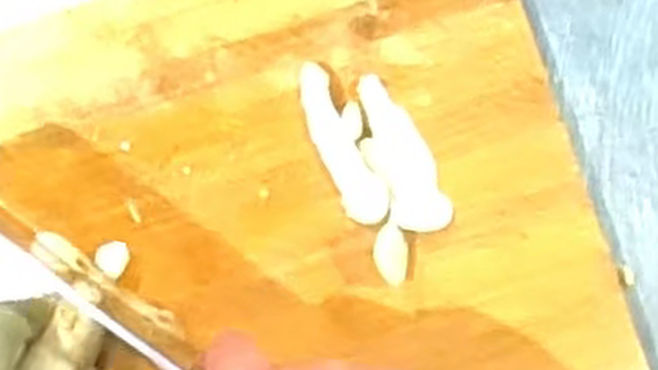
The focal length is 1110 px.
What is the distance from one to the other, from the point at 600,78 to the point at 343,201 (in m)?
0.134

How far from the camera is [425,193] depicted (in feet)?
1.622

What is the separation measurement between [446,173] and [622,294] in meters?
0.098

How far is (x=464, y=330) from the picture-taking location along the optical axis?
1.640 ft

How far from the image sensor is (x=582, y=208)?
493 mm

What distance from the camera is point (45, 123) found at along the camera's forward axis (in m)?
0.515

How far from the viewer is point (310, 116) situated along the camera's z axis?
50.1 centimetres

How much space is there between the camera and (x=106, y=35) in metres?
0.513

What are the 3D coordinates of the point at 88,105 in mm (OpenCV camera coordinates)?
(-108, -36, 514)

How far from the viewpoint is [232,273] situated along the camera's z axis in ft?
1.668

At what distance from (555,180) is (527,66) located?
0.053 meters

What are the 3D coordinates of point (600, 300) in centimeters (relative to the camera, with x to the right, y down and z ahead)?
(12.2, 5.2, 49.1)

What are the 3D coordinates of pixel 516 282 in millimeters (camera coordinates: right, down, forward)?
(85, 44, 497)

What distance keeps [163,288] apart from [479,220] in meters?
0.145

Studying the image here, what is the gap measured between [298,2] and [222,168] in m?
0.083

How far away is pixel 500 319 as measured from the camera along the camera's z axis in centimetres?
49.9

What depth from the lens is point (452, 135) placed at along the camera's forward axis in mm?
499
